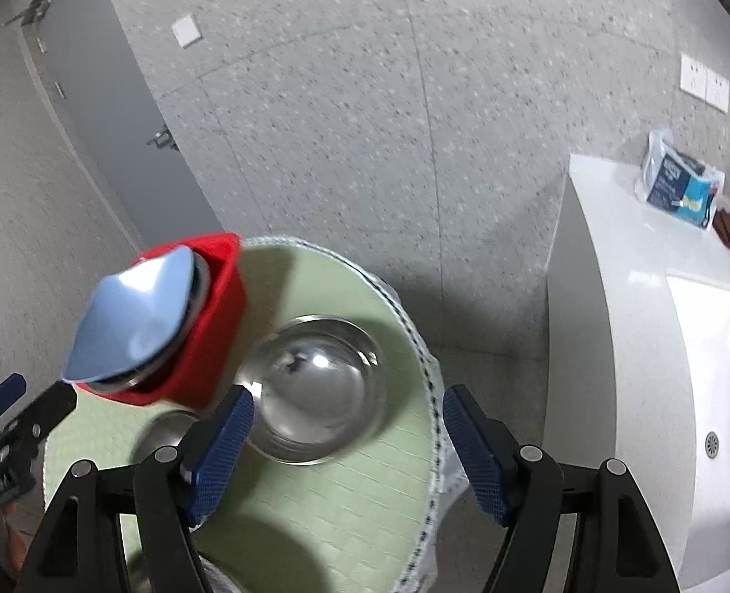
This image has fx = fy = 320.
Give a pixel on a white counter, and its distance along the optical axis in centimeters. Not visible? Then just say "not visible". Answer: (x=612, y=328), 33.5 centimeters
Identify the one closer to the camera: the surface at (x=441, y=495) or the surface at (x=406, y=367). Answer: the surface at (x=441, y=495)
Locate a steel bowl and estimate the distance from the camera (centimeters). Not visible? Then just say "not visible". Answer: (x=316, y=385), 24.1 centimeters
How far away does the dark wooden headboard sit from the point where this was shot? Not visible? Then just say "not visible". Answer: not visible
For this photo, is the surface at (x=135, y=229) or the surface at (x=150, y=96) closer to the camera? Answer: the surface at (x=150, y=96)
